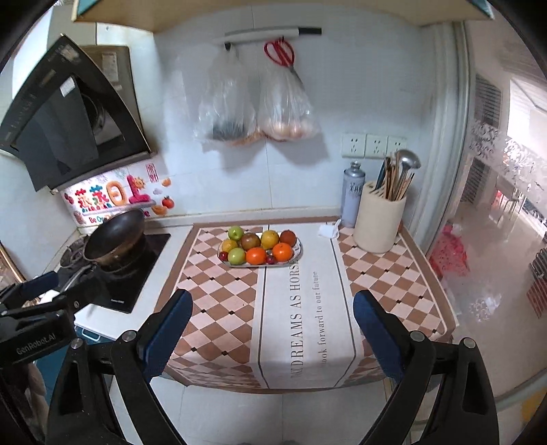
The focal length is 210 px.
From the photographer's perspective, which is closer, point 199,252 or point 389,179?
point 389,179

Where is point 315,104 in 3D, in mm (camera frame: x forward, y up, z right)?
(580, 412, 141)

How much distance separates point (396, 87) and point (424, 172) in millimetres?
332

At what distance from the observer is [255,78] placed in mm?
522

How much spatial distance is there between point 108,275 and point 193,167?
56.1 cm

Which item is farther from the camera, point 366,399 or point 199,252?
point 366,399

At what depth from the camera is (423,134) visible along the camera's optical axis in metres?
0.58

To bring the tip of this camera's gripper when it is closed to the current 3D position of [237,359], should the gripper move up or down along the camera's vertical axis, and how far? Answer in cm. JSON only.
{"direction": "down", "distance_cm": 26.1}

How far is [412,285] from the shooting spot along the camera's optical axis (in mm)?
530

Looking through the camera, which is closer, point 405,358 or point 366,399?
point 405,358

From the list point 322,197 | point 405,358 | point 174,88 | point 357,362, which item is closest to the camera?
point 405,358

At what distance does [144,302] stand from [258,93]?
75.5 cm

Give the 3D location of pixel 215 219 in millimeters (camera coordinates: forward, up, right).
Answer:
(867, 55, -239)

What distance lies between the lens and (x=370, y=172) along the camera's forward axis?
716 millimetres

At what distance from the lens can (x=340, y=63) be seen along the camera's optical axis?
47.8 cm

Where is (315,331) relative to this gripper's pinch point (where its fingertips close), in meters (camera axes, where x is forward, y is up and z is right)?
(0.342, -0.206, 0.105)

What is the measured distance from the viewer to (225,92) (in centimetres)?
47.6

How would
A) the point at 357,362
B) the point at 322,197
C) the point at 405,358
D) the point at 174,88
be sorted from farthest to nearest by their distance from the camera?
1. the point at 322,197
2. the point at 174,88
3. the point at 357,362
4. the point at 405,358

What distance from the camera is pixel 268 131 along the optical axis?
586 mm

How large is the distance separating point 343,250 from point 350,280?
130 millimetres

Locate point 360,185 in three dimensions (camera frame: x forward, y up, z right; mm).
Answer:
(668, 163, 305)

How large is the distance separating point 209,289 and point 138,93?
2.431 ft

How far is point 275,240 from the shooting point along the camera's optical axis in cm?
68.2

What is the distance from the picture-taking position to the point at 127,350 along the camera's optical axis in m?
0.06

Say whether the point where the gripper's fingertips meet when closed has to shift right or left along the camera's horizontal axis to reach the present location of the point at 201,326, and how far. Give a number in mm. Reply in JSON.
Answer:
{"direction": "left", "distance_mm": 189}

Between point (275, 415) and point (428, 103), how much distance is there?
1.59 meters

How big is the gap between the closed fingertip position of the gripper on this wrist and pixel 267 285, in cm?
48.8
